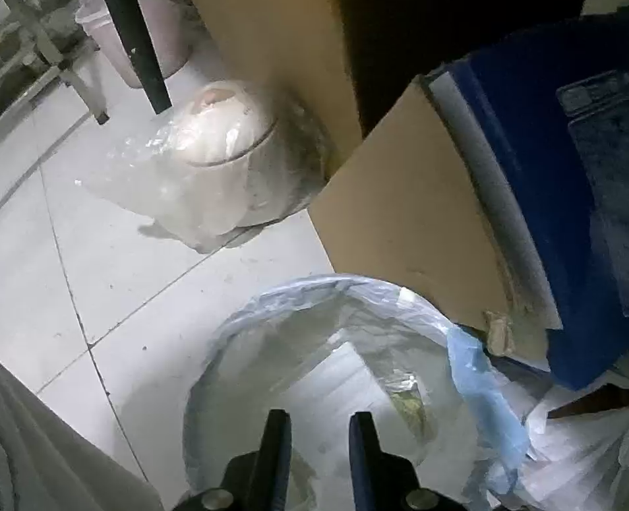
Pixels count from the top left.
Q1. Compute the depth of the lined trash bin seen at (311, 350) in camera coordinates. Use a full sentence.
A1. From the viewpoint of this photo, the lined trash bin seen at (311, 350) is 38.6 cm away.

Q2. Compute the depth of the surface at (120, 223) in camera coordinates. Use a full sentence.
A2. From the viewpoint of this photo, the surface at (120, 223) is 72.2 cm away.

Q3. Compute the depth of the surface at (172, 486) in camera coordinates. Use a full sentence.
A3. From the viewpoint of this photo, the surface at (172, 486) is 49.8 cm away.

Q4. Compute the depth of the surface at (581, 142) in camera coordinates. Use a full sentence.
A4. From the viewpoint of this photo, the surface at (581, 142) is 16.2 cm away.

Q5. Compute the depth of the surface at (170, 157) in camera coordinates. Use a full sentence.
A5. From the viewpoint of this photo, the surface at (170, 157) is 49.9 cm away.

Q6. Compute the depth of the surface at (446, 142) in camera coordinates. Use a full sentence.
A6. From the viewpoint of this photo, the surface at (446, 142) is 17.2 cm away.

